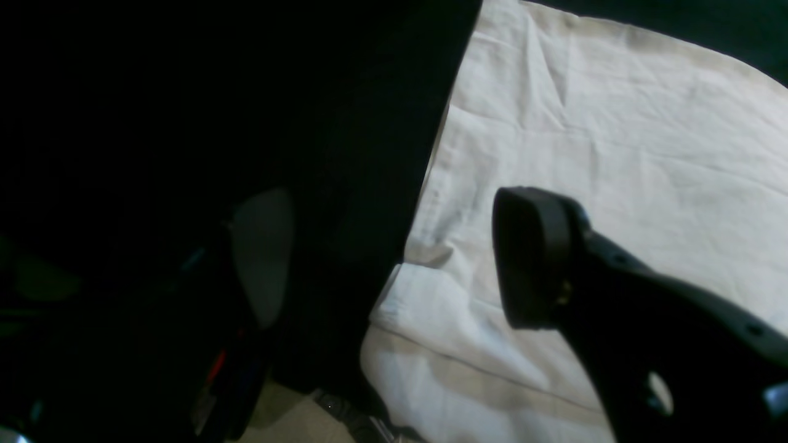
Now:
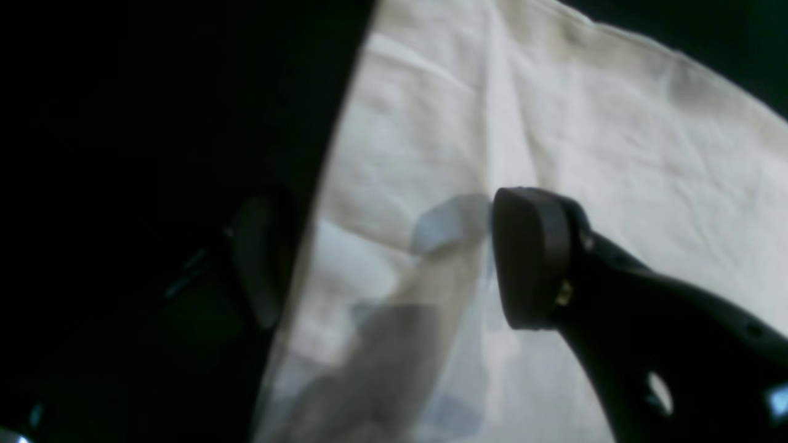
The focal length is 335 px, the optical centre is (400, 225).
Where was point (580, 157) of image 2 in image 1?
[580, 76]
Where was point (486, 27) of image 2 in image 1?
[526, 25]
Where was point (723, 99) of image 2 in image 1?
[661, 42]
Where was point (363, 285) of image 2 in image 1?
[472, 134]
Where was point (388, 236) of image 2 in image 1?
[483, 113]
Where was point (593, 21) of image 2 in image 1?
[579, 16]
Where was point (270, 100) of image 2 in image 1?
[429, 63]
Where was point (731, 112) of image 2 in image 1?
[667, 49]
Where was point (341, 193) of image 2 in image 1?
[461, 97]
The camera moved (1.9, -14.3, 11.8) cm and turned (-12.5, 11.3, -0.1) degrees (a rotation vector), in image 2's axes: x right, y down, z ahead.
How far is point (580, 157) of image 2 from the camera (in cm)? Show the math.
In image 1: (580, 76)
Lens distortion: small
Without the rotation = (580, 76) rotated by (12.5, -11.3, 0.1) degrees = (519, -4)
Disparity in y = -4 - 157 = -161 px
Pixels from centre = -4 - 225 = -229 px
Depth = (focal length × move down - pixels from centre × move ahead) / disparity = (335 × (-14.3) - (-229) × 11.8) / (-161) = (-4790.5 - (-2702.2)) / (-161) = -2088.3 / (-161) = 13.0 cm
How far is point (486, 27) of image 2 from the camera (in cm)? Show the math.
In image 1: (526, 25)
Lens distortion: small
Without the rotation = (526, 25) rotated by (12.5, -11.3, 0.1) degrees = (470, -74)
Disparity in y = -74 - 27 = -101 px
Pixels from centre = -74 - 225 = -299 px
Depth = (focal length × move down - pixels from centre × move ahead) / disparity = (335 × (-14.3) - (-299) × 11.8) / (-101) = (-4790.5 - (-3528.2)) / (-101) = -1262.3 / (-101) = 12.5 cm
